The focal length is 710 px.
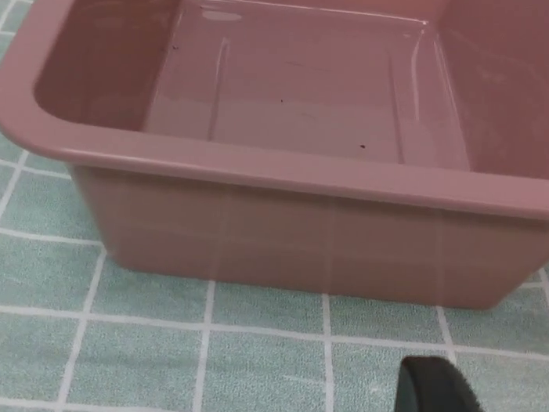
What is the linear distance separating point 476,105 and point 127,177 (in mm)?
219

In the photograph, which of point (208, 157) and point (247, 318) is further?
point (247, 318)

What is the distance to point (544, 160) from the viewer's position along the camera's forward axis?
0.977 ft

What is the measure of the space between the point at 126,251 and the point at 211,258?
0.108 ft

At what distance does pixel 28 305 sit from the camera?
26.5cm

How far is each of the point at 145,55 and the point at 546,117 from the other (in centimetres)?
19.1

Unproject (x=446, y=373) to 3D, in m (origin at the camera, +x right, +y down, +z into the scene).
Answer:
(0.026, 0.025, 0.107)

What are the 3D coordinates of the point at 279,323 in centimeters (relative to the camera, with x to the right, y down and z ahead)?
(0.2, 4.6, 27.5)

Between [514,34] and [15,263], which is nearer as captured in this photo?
[15,263]

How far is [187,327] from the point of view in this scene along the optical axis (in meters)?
0.27

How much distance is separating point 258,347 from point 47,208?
0.370ft

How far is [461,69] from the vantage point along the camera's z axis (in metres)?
0.41

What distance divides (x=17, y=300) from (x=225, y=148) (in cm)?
11.4

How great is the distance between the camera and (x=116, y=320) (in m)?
0.27

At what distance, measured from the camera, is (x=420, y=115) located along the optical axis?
1.271 feet

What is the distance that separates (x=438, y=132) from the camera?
0.38 metres

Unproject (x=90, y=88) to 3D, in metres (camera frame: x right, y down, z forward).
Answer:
(-0.072, -0.046, 0.275)

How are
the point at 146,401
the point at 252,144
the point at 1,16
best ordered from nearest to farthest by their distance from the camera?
1. the point at 146,401
2. the point at 252,144
3. the point at 1,16

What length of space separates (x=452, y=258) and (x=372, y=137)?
0.416 ft

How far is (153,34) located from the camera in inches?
14.71

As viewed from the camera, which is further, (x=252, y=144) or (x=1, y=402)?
(x=252, y=144)

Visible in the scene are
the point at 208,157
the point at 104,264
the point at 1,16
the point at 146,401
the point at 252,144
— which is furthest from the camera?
the point at 1,16

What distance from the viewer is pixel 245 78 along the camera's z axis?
1.284 ft
